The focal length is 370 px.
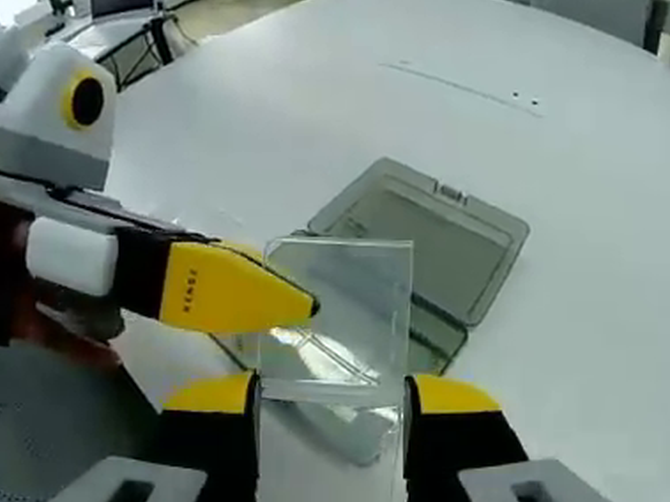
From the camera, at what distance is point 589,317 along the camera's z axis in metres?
0.277

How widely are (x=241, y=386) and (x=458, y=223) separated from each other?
0.281 metres

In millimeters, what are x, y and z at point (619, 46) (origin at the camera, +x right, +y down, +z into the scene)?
(745, -492, 638)

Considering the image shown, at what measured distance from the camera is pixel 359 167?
0.422 meters

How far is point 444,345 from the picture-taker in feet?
0.854

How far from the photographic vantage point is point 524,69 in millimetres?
549

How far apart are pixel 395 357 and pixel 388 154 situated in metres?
0.346

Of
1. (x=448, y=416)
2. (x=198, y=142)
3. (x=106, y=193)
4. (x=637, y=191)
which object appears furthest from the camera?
(x=198, y=142)

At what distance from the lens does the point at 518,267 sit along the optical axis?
0.319 metres

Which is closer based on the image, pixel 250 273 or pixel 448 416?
pixel 448 416

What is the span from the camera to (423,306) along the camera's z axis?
26.6 centimetres

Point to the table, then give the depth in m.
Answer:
(609,188), 0.363 m

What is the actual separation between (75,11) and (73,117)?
288.7 centimetres

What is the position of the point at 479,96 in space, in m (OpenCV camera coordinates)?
(0.222, -0.228, 0.498)

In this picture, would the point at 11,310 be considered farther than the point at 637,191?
No

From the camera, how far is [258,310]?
11.3 centimetres

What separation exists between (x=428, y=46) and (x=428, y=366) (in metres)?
0.598

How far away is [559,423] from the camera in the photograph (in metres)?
0.229
